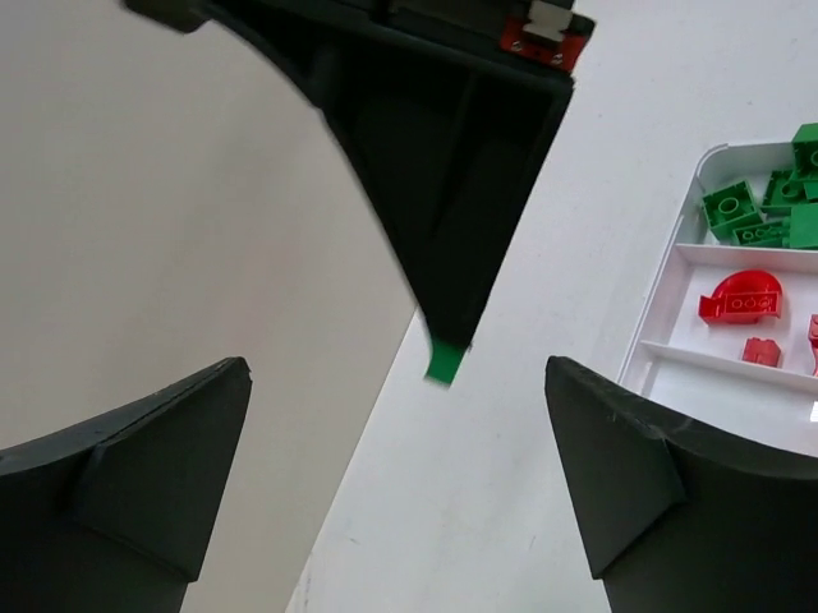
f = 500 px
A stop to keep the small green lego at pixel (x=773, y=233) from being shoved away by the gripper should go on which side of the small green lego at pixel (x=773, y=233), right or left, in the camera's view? right
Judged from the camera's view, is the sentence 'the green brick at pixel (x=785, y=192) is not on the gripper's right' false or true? false
